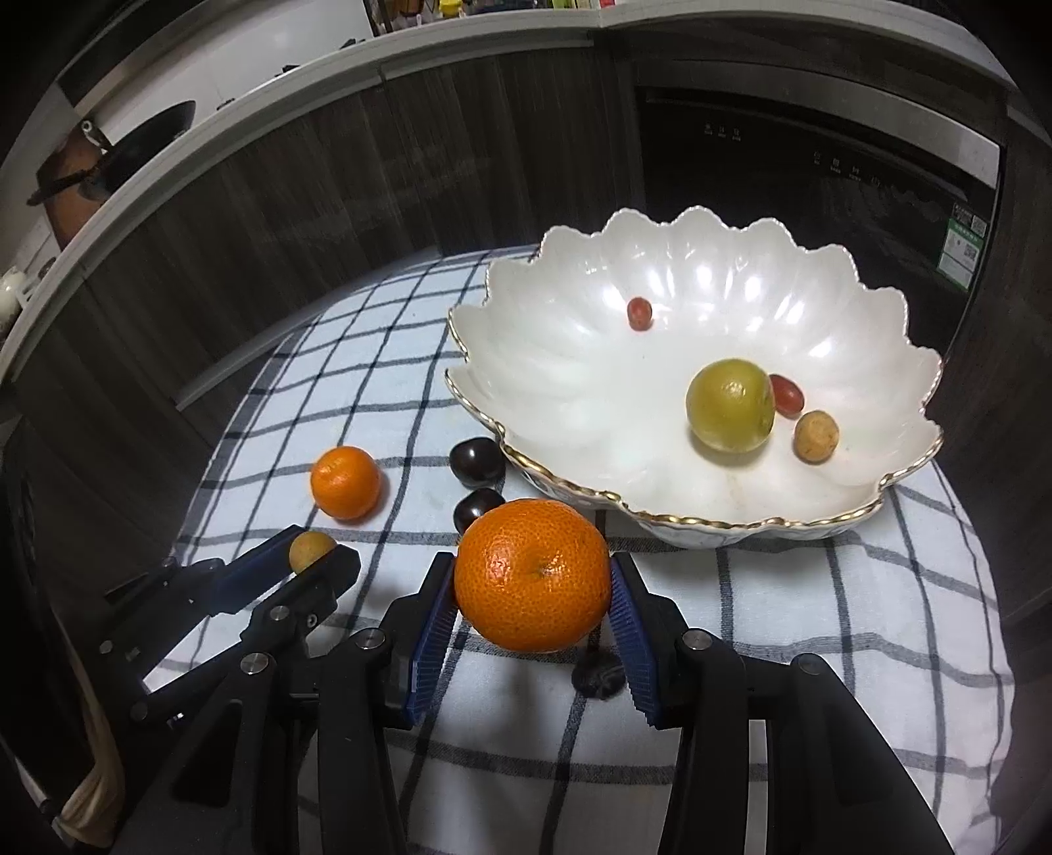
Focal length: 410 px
farther from viewpoint the green fruit seen at [728, 396] vs the bowl seen at [578, 396]: bowl
3D dist the orange seen at [531, 577] to the green fruit seen at [728, 396] (inches): 5.1
gripper opening for the orange seen at [531, 577] (inches): 1.7
distance from camera to the orange seen at [531, 577] (inches): 3.9
